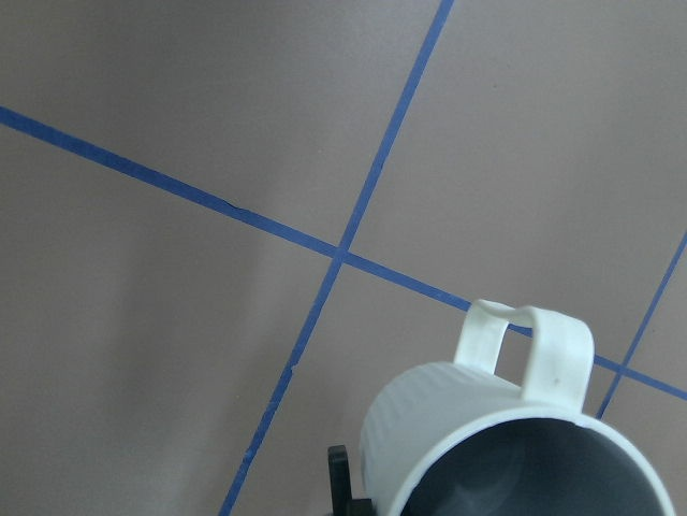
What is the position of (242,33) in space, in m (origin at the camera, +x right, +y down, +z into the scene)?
(-0.071, -0.157, 0.346)

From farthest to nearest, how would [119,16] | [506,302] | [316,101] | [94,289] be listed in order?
[506,302], [316,101], [94,289], [119,16]

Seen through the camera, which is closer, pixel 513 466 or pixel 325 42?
pixel 513 466

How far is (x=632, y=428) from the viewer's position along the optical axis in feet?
2.022

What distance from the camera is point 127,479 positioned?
390 mm

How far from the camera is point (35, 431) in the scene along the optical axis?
0.356 meters

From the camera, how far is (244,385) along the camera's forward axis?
40.8cm

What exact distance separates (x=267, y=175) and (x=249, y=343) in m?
0.134

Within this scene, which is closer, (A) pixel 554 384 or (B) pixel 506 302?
(A) pixel 554 384

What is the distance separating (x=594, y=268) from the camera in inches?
20.69

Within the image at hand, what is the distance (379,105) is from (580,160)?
22.2cm

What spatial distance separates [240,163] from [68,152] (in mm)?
112

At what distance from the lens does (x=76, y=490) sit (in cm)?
37.7

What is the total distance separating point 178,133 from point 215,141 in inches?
0.99

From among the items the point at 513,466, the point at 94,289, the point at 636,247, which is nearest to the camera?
the point at 513,466

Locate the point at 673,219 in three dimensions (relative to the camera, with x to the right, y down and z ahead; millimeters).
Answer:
(369, -45, 555)

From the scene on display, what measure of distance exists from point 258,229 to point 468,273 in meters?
0.204

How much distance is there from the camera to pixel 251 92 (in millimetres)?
358

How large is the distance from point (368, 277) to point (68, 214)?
23.1cm

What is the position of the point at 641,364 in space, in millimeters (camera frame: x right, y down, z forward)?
(355, 125, 593)

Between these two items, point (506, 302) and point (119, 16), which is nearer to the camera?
point (119, 16)

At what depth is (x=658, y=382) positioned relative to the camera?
61.4cm

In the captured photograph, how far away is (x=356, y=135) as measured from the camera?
395 millimetres
